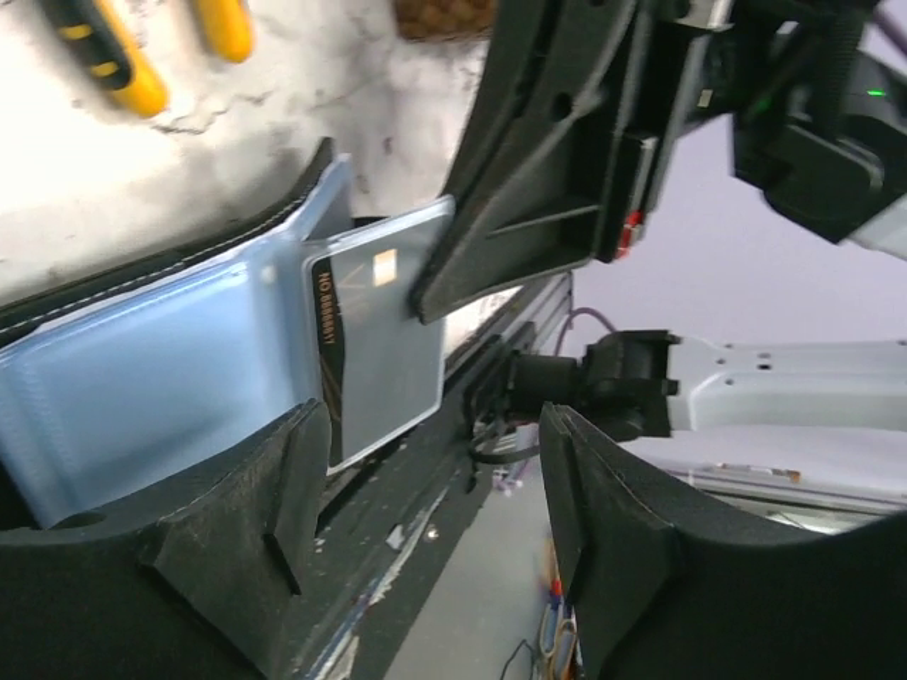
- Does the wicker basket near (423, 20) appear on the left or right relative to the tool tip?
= left
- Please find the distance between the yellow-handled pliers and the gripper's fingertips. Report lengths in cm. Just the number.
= 12.3
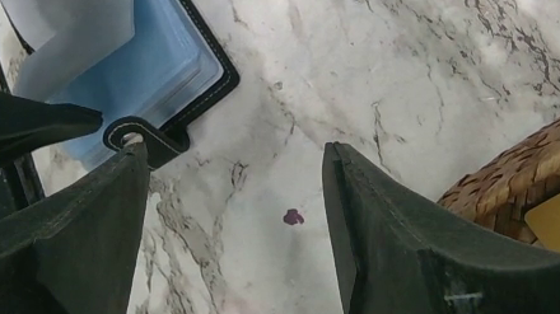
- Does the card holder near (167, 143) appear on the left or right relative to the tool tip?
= left
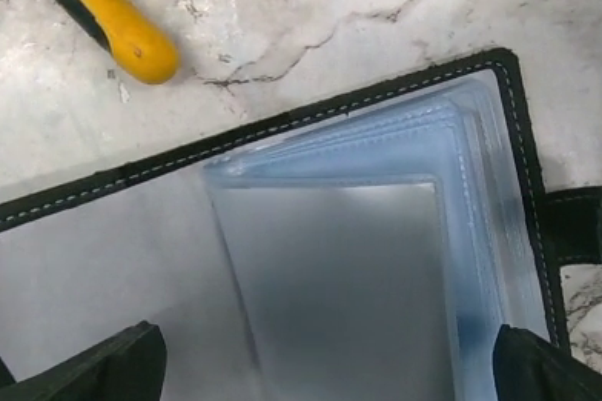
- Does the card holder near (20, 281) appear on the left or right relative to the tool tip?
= left
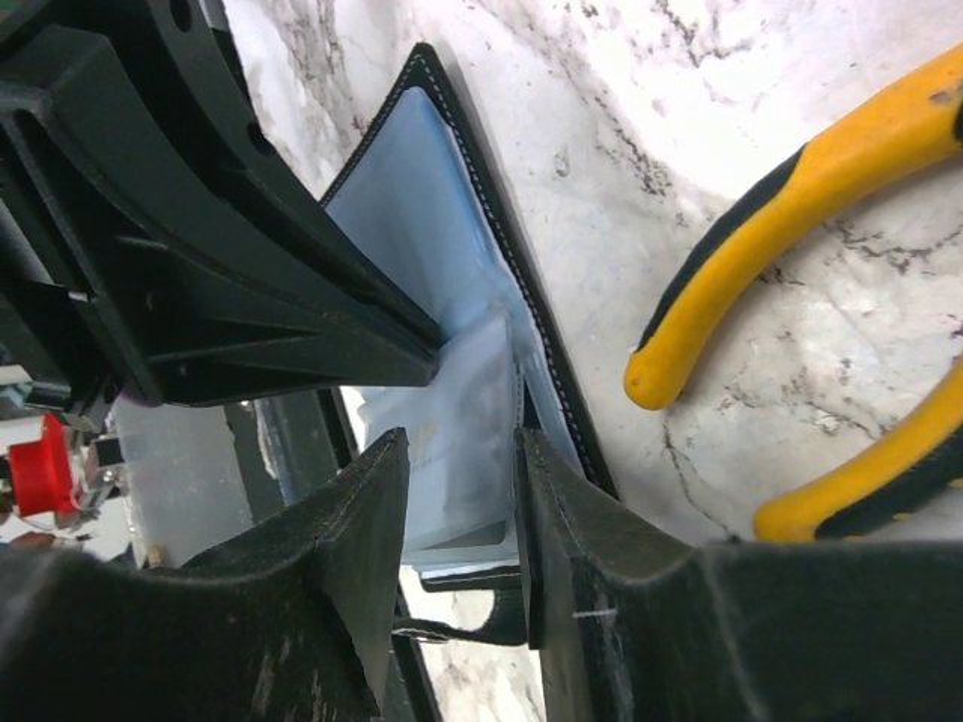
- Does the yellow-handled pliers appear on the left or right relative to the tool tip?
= right
